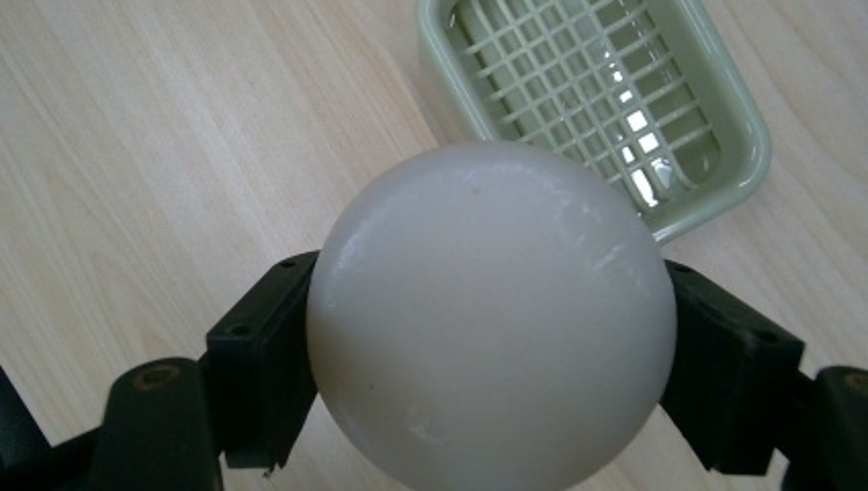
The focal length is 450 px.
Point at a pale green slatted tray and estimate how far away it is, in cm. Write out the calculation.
Position in the image: (598, 78)
Endpoints: (439, 120), (760, 120)
Size in pixels = 760 - 439 = 321 px
Actual size ≈ 11.2 cm
Depth = focal length * actual size / size in pixels = 450 * 11.2 / 321 = 15.7 cm
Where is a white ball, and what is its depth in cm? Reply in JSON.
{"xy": [492, 301], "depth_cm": 7.1}
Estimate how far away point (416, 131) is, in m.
0.185
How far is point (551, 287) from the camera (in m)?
0.071
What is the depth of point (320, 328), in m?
0.078
